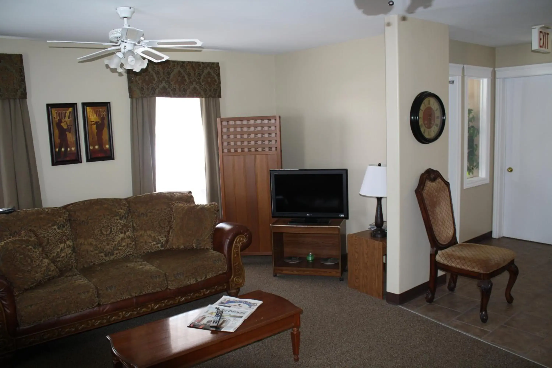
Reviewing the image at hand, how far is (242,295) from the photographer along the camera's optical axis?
3.24 m

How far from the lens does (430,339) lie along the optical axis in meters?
3.27

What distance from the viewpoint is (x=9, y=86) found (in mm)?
4043

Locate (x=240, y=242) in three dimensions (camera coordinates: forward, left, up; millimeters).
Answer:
(4125, 340, -552)

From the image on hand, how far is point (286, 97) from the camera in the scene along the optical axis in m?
5.68

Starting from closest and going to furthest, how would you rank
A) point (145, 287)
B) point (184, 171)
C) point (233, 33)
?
1. point (145, 287)
2. point (233, 33)
3. point (184, 171)

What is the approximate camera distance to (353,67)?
190 inches

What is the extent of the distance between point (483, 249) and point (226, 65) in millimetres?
3556

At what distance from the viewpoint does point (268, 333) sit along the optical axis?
286cm

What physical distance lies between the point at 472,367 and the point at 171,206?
300cm

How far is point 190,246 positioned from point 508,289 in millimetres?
2898

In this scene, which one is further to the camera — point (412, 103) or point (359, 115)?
point (359, 115)

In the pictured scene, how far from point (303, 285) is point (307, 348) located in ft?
4.20

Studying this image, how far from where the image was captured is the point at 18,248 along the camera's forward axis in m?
3.28

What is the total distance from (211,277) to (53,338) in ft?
4.32

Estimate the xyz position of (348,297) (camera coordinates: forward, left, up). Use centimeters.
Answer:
(411, -68, -107)

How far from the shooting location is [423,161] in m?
4.04

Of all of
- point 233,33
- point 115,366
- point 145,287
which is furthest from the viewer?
point 233,33

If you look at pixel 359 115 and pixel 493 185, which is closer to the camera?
pixel 359 115

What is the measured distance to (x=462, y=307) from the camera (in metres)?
3.81

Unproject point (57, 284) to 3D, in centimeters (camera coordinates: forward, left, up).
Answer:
(330, 165, -76)

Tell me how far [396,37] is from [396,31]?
0.16ft

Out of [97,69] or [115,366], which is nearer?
[115,366]
